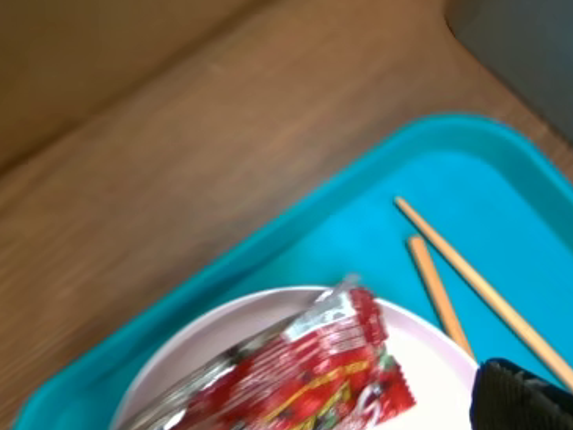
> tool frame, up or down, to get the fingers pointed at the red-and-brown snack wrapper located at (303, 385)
down
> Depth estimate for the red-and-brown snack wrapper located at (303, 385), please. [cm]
20.1
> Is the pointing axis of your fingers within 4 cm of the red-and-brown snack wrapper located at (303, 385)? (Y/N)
N.
